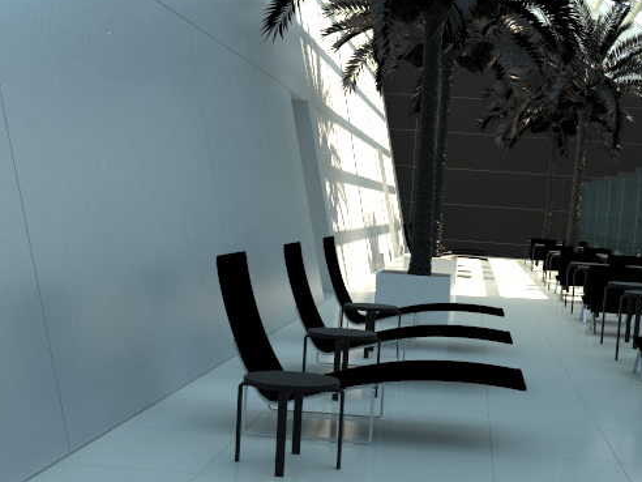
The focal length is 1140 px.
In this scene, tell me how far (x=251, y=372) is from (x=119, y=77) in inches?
125

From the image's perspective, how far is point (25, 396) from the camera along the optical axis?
613 centimetres

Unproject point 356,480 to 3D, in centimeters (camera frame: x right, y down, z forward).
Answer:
(20, 134, 630)

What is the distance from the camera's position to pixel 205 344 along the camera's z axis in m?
10.1

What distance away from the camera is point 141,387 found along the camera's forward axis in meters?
8.09

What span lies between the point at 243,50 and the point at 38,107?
7458mm

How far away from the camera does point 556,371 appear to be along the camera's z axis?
11.2 meters

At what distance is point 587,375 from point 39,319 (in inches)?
246

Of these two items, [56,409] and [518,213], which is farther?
[518,213]

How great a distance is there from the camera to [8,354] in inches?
237

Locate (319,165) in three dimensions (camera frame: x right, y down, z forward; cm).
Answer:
(-2, -127, 1980)

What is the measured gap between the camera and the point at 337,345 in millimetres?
8836

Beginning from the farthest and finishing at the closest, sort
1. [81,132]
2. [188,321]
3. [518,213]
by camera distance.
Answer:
[518,213] > [188,321] > [81,132]

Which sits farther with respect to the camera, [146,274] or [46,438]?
[146,274]

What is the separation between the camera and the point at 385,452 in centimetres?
705

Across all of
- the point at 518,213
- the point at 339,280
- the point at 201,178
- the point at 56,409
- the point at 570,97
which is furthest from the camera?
the point at 518,213

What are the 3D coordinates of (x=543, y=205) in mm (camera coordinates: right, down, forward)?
(7781, -1218, 39664)

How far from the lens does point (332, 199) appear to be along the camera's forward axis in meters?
20.9

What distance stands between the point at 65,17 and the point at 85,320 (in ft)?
6.91

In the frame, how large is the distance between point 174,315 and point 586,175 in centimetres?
3206

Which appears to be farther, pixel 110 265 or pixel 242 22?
pixel 242 22

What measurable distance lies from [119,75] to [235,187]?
3692 mm

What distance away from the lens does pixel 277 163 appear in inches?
610
